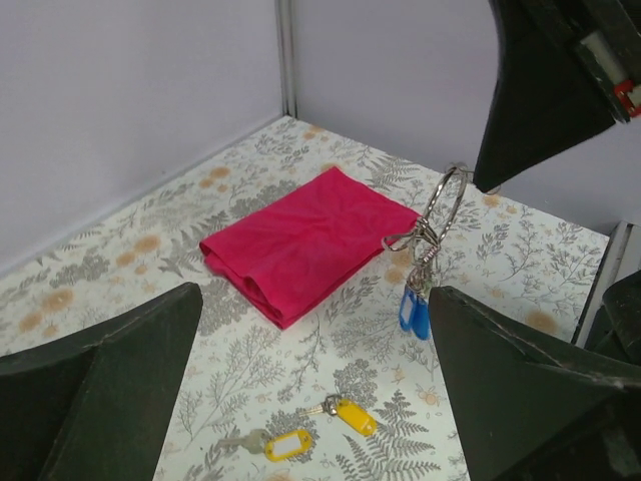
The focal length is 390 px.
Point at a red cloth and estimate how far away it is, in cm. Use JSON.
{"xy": [287, 255], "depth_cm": 56.8}
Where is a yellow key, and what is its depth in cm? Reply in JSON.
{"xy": [294, 443], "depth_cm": 40.8}
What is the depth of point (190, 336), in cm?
13.8
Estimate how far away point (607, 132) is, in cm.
59.6
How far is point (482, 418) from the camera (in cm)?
10.4
